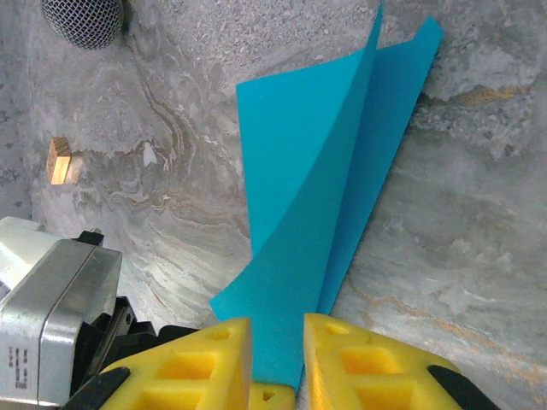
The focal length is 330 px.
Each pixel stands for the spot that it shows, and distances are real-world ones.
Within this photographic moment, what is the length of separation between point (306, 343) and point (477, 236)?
0.060 meters

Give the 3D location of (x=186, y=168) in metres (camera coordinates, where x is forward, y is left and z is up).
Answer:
(0.211, 0.055, 0.023)

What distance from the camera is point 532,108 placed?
0.284ft

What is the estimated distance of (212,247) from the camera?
20.1 centimetres

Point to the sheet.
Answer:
(316, 196)

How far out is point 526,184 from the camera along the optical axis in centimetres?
8.9

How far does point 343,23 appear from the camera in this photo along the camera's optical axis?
12.2 centimetres

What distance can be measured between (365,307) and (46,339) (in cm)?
10.7

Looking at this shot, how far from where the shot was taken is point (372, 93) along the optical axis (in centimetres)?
11.3

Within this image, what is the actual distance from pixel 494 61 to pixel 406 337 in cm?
9.3

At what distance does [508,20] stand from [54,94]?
47.6cm

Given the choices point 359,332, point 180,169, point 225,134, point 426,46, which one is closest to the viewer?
point 359,332

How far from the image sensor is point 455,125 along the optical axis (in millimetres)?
100

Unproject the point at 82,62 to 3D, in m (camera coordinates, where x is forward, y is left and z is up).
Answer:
(0.326, 0.190, 0.141)

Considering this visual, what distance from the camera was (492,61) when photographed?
0.091 meters

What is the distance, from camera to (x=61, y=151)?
0.386 metres

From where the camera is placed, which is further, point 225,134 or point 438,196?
point 225,134
